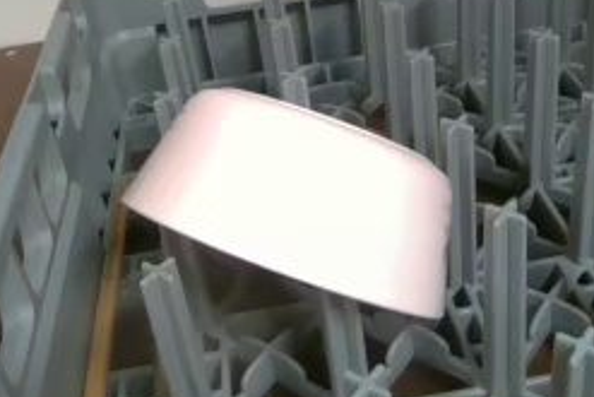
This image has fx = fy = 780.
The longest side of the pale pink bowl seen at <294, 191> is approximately ten centimetres.
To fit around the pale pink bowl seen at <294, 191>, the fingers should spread five centimetres.
